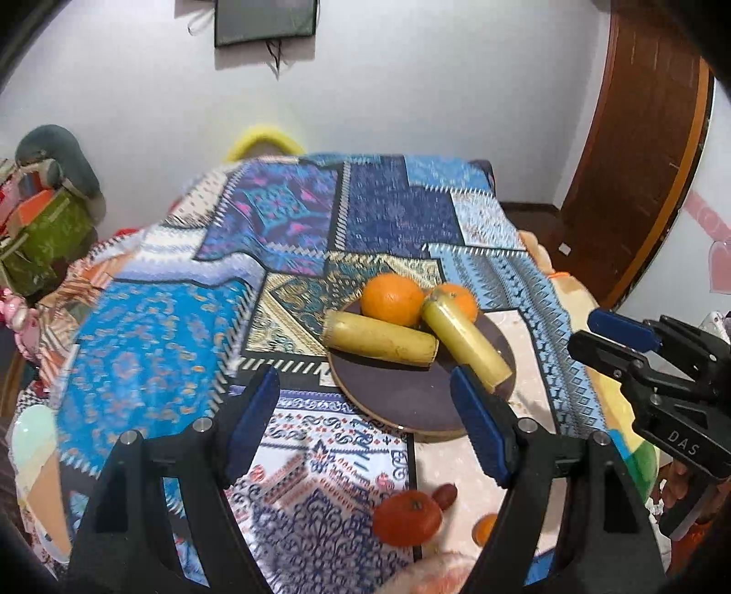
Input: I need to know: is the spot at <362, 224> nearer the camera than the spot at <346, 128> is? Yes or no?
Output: Yes
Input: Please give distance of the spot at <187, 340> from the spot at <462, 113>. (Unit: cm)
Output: 151.5
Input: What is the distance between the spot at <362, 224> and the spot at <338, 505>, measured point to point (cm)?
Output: 39.1
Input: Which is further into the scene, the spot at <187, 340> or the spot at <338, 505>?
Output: spot at <187, 340>
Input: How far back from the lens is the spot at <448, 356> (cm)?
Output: 28.5
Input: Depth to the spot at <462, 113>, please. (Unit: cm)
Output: 117.2
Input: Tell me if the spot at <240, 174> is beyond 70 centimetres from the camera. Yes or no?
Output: No
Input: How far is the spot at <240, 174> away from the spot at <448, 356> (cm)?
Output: 44.7
